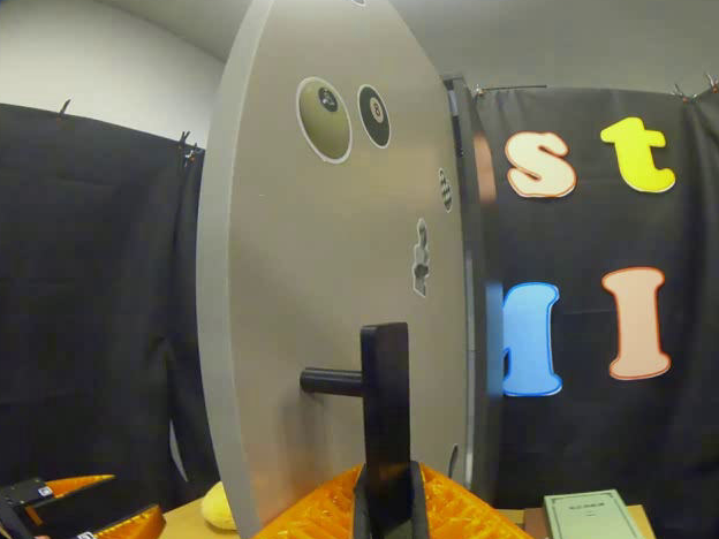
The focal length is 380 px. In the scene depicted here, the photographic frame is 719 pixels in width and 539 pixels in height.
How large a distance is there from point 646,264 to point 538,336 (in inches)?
4.20

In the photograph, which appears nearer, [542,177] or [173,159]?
[542,177]

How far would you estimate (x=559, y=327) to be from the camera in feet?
0.767

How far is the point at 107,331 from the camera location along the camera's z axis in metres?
0.464

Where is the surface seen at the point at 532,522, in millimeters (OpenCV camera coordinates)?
(115, 191, 172)

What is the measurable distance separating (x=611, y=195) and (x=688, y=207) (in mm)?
69

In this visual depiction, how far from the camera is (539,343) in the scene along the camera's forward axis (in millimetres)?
238

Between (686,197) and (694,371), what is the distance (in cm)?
15.4

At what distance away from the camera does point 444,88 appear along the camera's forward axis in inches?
5.84

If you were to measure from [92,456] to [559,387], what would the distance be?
63.9cm

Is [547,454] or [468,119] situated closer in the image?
[468,119]

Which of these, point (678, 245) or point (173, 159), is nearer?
point (678, 245)

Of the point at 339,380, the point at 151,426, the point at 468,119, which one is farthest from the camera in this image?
the point at 151,426

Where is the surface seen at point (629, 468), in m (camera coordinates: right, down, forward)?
(0.208, 0.168, 0.187)

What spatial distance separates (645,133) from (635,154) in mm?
31

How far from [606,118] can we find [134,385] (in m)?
0.697

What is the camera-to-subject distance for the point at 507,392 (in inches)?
9.45

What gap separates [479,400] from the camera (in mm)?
134

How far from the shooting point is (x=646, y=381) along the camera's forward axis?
19.7cm

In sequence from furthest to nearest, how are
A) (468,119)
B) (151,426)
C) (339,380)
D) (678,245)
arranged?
(151,426) > (678,245) > (468,119) > (339,380)

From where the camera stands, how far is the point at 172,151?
22.63 inches

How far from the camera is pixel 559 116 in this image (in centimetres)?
25.7

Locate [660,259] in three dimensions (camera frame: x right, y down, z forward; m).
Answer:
(0.221, -0.017, 0.207)
